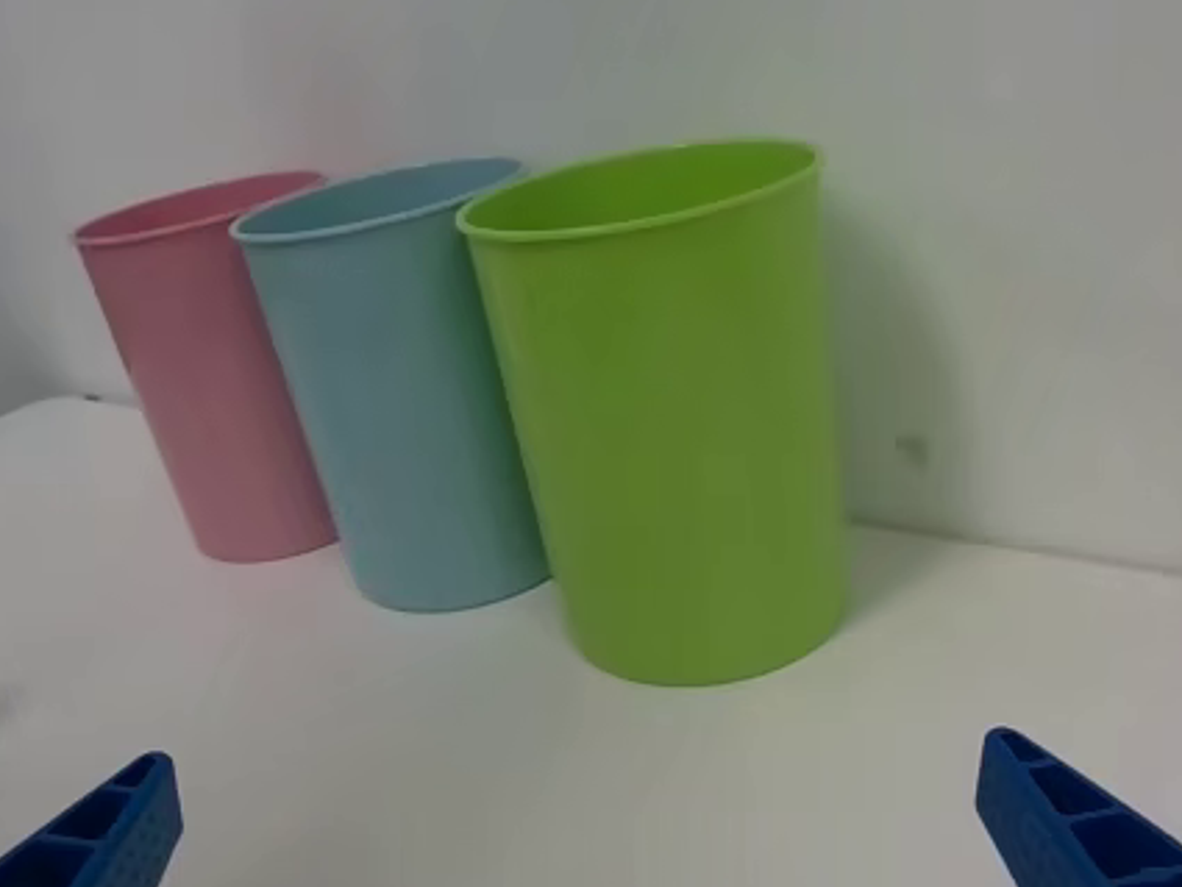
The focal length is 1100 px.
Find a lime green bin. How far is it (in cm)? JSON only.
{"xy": [666, 365], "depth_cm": 44.7}
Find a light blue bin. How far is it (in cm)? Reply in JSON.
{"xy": [376, 323], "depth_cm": 53.9}
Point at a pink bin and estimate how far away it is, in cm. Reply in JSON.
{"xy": [187, 323], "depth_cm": 64.7}
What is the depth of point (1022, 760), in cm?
14.2
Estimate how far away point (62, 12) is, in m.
0.85
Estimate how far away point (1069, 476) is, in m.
0.53
